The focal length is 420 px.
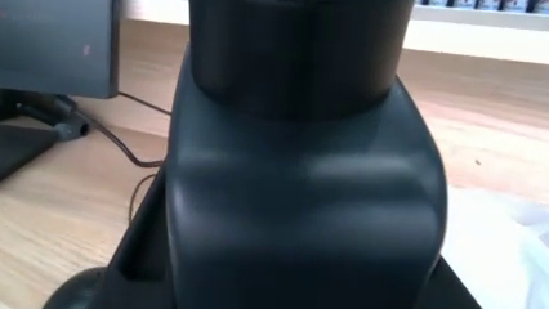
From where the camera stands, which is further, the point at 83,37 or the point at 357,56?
the point at 83,37

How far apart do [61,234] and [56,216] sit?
29mm

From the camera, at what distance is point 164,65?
45.6cm

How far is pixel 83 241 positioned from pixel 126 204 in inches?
2.43

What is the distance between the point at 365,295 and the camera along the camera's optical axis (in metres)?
0.061

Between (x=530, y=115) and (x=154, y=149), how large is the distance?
0.359m

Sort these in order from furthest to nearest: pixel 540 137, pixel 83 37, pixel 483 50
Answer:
pixel 540 137 > pixel 83 37 > pixel 483 50

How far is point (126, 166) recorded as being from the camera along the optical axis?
1.452 feet

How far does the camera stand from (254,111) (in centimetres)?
6.1

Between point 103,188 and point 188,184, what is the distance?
1.245 ft

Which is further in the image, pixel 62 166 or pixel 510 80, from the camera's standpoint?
pixel 62 166

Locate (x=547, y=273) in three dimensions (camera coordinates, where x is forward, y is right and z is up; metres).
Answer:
(0.252, 0.152, -0.067)

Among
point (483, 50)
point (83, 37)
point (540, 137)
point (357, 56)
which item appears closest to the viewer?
point (357, 56)

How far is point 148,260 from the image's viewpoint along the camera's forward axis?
82 millimetres

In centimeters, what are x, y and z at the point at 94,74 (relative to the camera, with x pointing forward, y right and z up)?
(32.8, -14.2, 6.4)

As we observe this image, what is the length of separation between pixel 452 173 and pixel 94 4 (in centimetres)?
34.3

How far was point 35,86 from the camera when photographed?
33.7 cm

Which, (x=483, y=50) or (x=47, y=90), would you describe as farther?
(x=47, y=90)

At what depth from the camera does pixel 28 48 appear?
33.2cm

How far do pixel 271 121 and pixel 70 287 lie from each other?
23.1 centimetres

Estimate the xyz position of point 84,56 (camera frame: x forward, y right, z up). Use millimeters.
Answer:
(326, -150, 78)

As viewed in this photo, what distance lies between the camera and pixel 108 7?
31.8cm

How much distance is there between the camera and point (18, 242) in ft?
1.041
